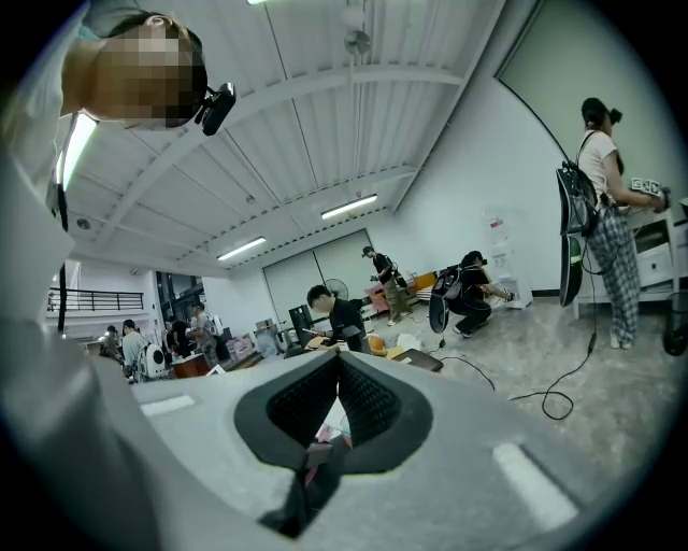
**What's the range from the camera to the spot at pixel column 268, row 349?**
About 378.8 centimetres

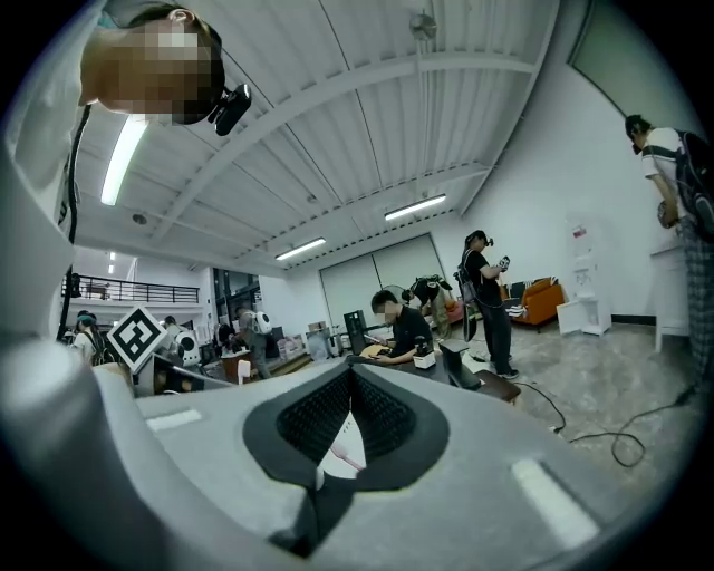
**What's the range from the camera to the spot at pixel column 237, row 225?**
About 250.5 centimetres

